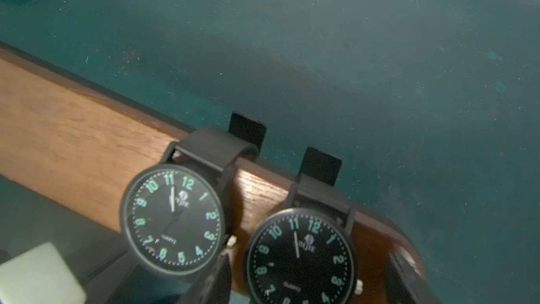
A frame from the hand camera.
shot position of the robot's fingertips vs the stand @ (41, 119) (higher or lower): Lower.
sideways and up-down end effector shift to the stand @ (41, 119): Left by 10.9 cm / up by 4.0 cm.
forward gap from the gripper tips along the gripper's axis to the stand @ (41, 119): 3.3 cm.
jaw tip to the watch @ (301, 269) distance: 0.3 cm.
